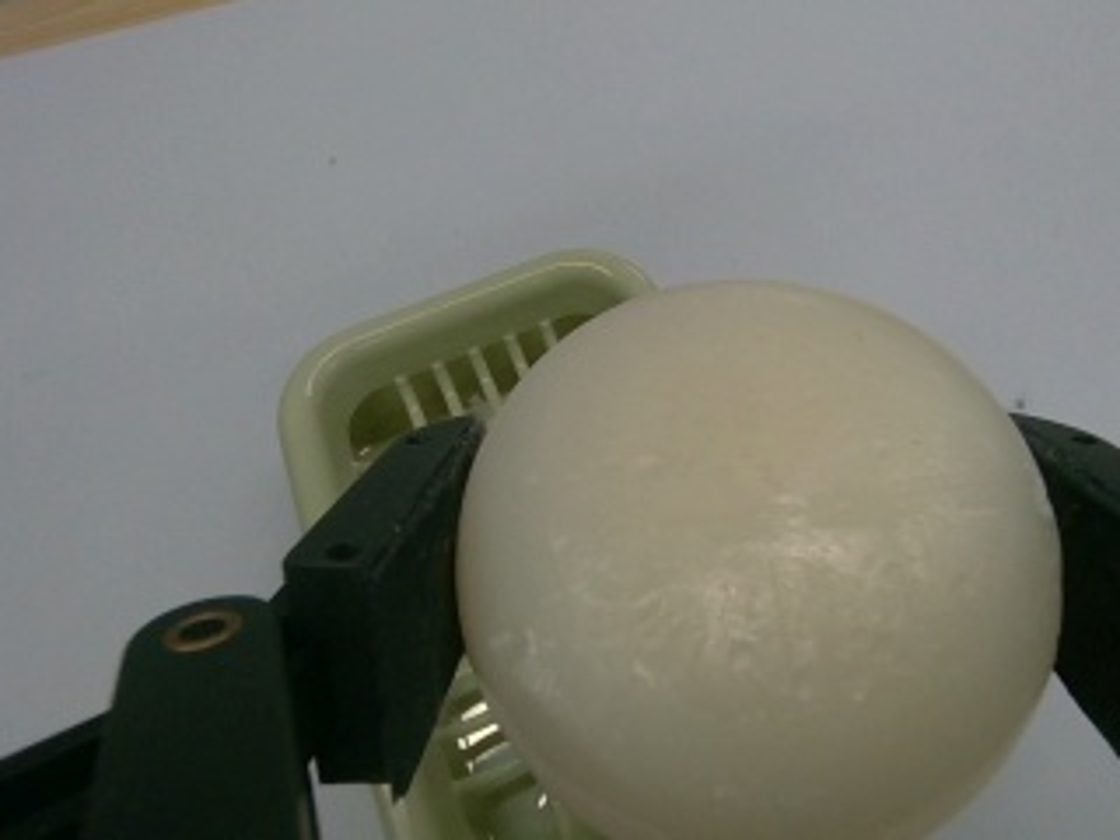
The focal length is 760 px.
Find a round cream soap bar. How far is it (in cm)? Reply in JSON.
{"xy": [757, 551], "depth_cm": 7.0}
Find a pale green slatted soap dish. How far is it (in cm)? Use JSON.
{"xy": [428, 362], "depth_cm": 17.1}
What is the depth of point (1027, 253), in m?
0.21
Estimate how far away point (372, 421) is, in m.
0.17
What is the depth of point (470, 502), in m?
0.08
